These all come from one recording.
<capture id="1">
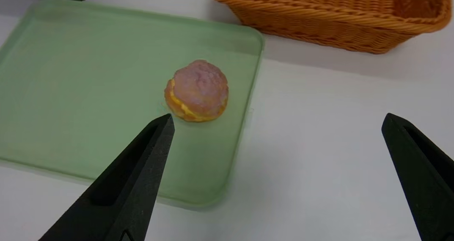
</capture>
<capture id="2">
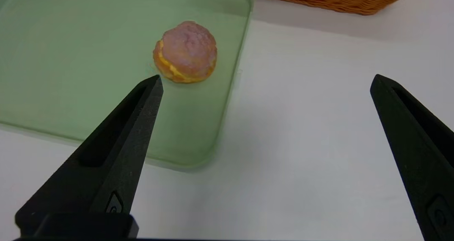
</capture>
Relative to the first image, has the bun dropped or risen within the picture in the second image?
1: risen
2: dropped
1
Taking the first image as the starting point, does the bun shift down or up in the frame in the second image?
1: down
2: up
2
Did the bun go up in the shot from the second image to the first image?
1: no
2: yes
1
